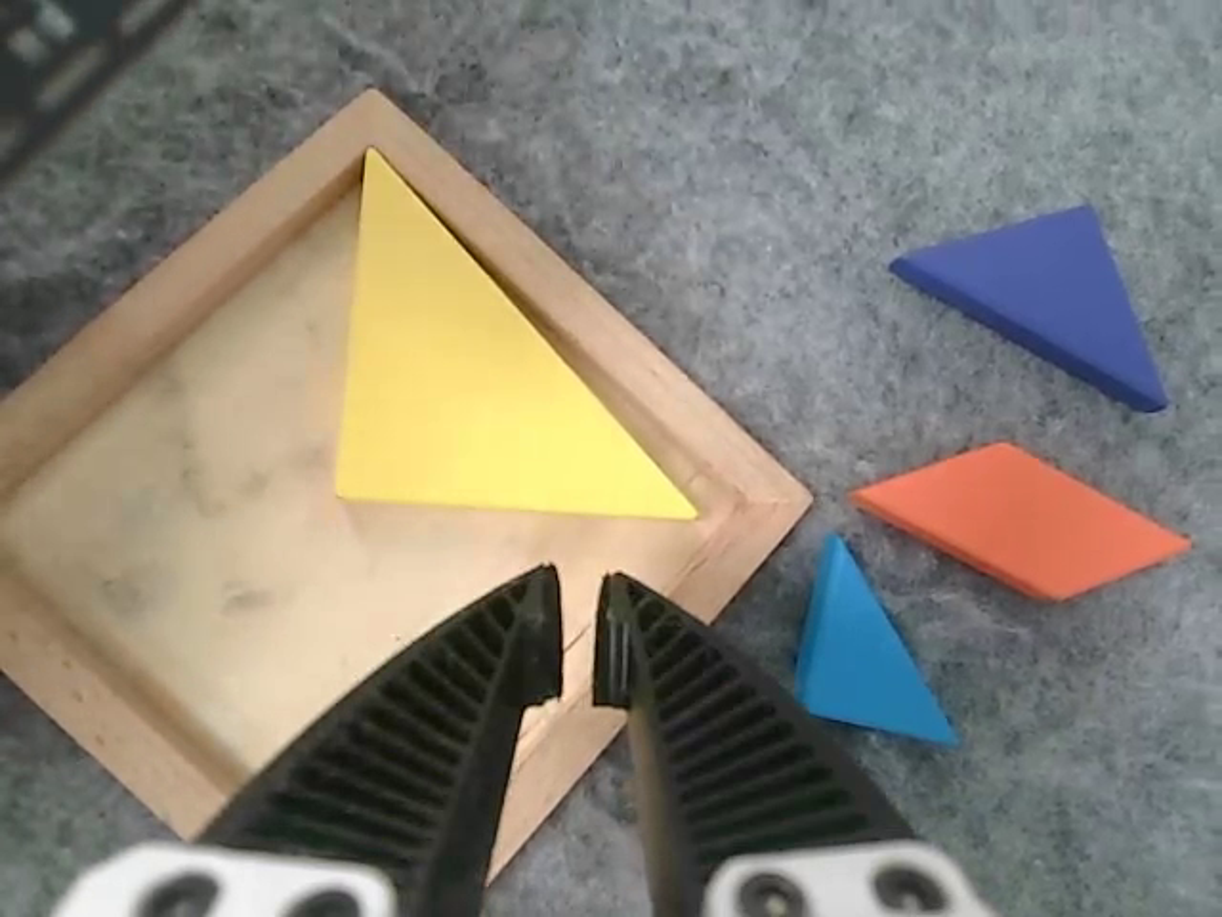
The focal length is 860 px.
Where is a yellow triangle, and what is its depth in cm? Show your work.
Location: (457, 402)
Endpoints: (345, 497), (536, 329)
Apparent size = √((536 - 345)² + (497 - 329)²) = 254 px
Actual size ≈ 4.8 cm
Distance from the camera = focal length × actual size / apparent size = 860 × 4.8 / 254 = 16.3 cm
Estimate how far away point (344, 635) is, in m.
0.16
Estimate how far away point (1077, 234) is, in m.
0.19
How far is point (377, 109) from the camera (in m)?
0.17
